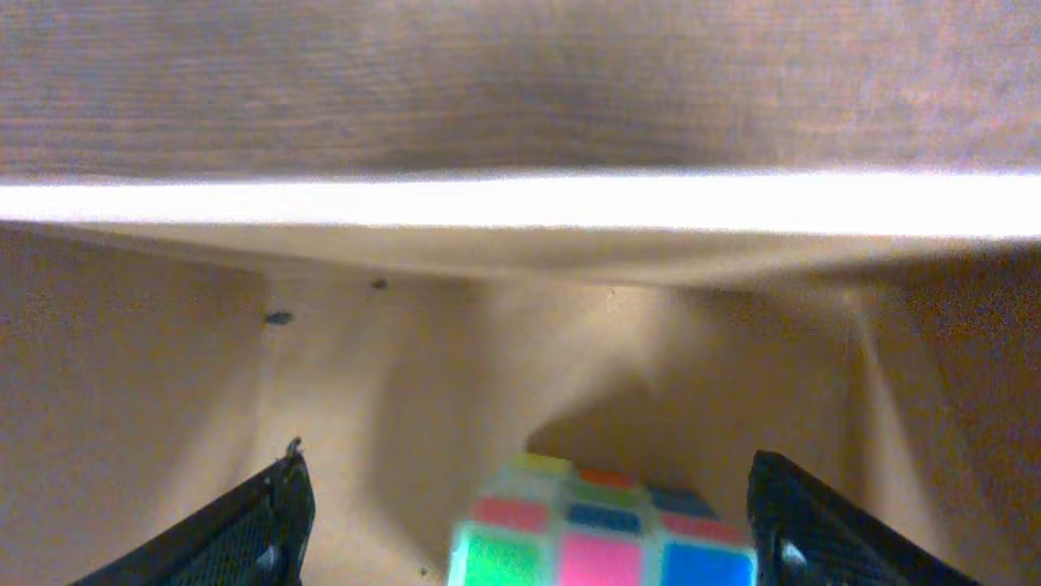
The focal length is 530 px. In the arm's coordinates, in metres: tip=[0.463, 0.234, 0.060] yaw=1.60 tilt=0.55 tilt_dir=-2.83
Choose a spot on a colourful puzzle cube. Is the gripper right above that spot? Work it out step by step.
Colourful puzzle cube: pixel (573, 547)
Where the gripper would land: (553, 427)
Gap right in the image ≈ 0.010 m
Gap up in the image ≈ -0.015 m
Image right, in the arm's axes = (cos(yaw), sin(yaw)) = (cos(1.60), sin(1.60)) = (-0.029, 1.000)
Image up, in the arm's axes = (-sin(yaw), cos(yaw)) = (-1.000, -0.029)
Move = gap right · image right + gap up · image up = 0.010 · (-0.029, 1.000) + (-0.015) · (-1.000, -0.029) = (0.015, 0.010) m
Target = tip + move = (0.463, 0.234) + (0.015, 0.010) = (0.478, 0.244) m
Distance to move = √(0.015² + 0.010²) = 0.018 m
Lined up (within 0.02 m)? 0.018 < 0.02, so yes
